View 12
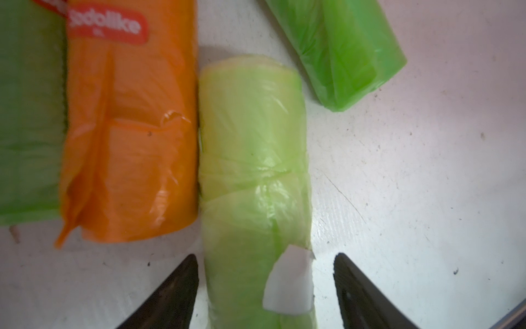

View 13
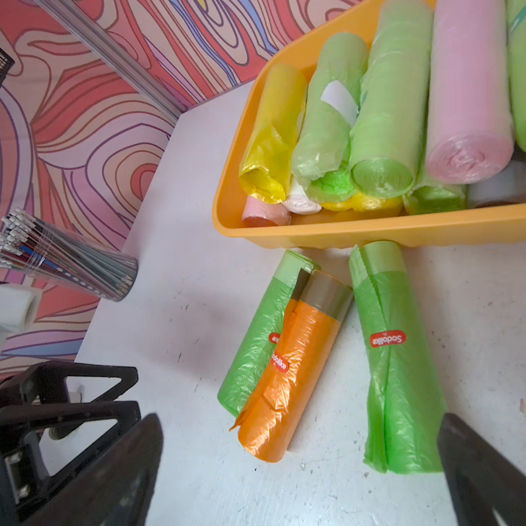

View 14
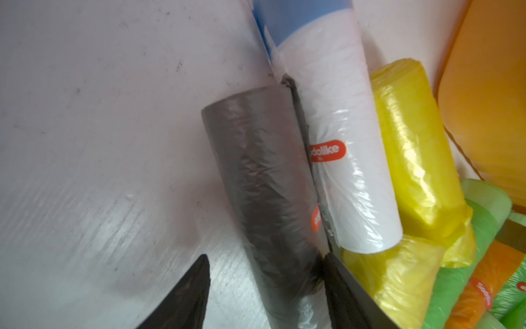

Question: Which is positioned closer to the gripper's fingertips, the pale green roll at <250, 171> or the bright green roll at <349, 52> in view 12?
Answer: pale green roll

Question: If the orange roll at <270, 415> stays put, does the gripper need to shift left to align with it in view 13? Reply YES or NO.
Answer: YES

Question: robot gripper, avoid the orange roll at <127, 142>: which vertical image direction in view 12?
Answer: down

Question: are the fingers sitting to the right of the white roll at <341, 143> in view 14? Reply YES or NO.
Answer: NO

